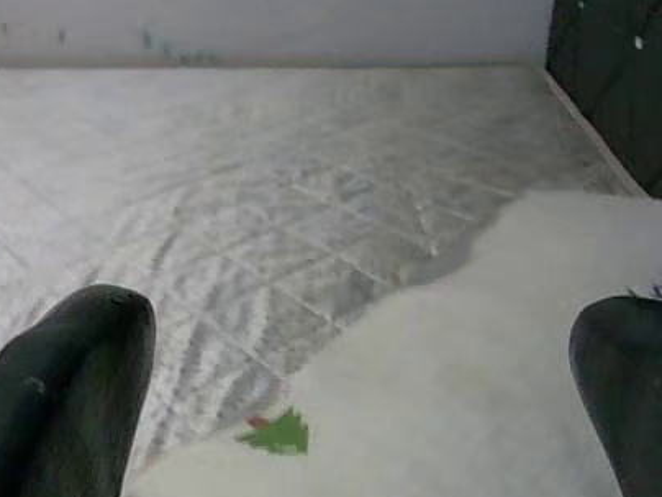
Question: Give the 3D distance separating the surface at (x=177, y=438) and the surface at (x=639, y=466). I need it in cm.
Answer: About 53.1cm

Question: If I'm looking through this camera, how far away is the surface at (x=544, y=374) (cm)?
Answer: About 38.6cm

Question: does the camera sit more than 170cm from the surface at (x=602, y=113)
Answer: No

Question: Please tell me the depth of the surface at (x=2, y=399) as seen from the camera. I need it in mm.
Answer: About 65mm

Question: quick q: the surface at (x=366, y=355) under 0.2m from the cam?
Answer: No

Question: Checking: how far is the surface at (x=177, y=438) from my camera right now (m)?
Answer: About 0.568m

